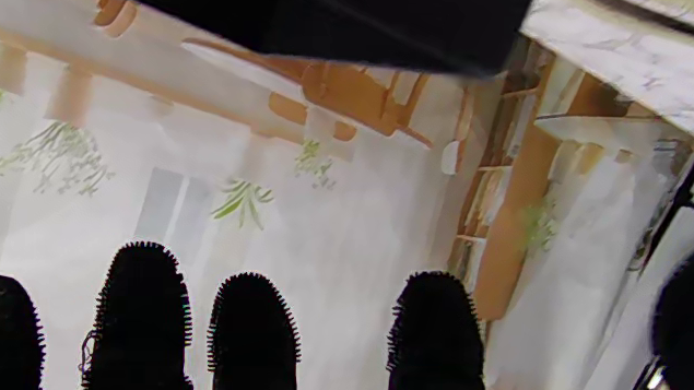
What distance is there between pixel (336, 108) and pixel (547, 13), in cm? Approximately 25.8 cm
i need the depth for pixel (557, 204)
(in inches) Approximately 48.5 in
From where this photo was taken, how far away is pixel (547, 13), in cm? Approximately 55.8 cm
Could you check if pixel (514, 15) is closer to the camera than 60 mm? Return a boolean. False
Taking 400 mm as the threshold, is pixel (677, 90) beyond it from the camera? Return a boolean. True
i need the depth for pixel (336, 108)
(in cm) Approximately 73.2 cm
